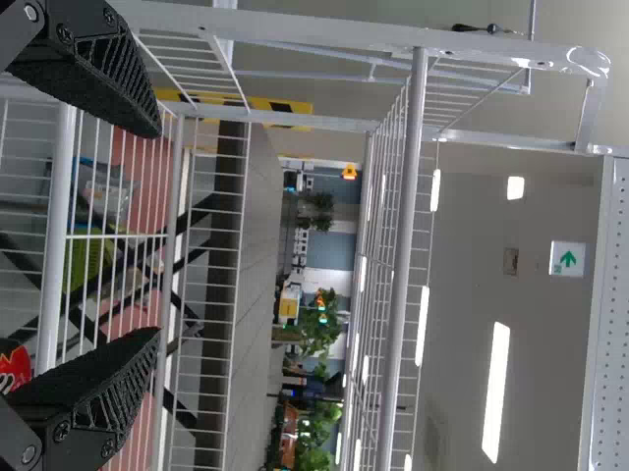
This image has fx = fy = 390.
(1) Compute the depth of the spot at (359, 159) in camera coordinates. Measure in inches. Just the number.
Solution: 85.8
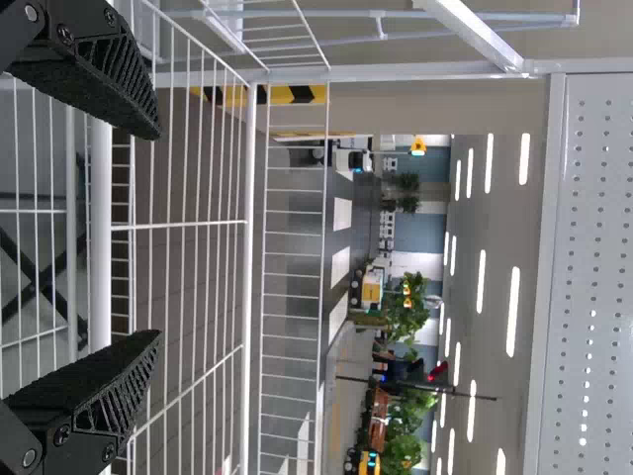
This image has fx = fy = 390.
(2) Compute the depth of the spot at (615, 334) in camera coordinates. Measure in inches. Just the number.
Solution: 16.4
